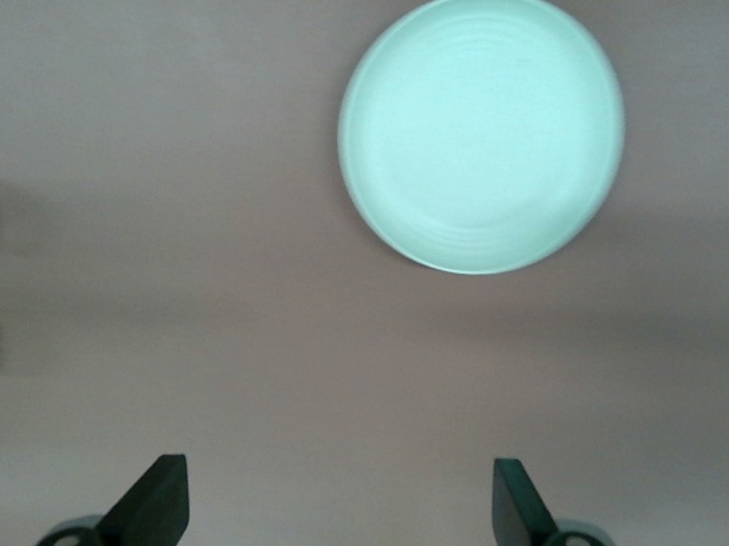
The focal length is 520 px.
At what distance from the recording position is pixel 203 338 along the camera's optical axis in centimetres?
53.1

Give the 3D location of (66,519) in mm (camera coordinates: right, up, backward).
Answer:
(-354, -294, -618)

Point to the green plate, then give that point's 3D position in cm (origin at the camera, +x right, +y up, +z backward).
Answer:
(481,130), at (9.9, 12.1, -44.0)

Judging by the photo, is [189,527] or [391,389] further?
[189,527]

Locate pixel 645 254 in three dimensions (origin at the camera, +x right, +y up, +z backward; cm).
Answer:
(25.3, 1.7, -45.9)

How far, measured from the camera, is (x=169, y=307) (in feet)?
1.721

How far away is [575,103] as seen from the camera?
16.67 inches

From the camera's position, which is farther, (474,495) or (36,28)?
(474,495)

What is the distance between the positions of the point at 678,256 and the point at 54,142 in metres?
0.581

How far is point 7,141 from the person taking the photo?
493 millimetres

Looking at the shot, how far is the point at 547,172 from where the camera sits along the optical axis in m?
0.443

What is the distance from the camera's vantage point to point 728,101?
417mm

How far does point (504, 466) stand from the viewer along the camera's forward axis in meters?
0.137

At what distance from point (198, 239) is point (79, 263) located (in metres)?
0.128

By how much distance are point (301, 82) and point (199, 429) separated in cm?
37.3

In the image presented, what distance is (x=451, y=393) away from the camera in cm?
51.8

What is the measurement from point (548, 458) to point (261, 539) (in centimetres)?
33.9

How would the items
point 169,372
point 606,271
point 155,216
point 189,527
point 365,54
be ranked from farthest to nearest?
point 189,527
point 169,372
point 155,216
point 606,271
point 365,54
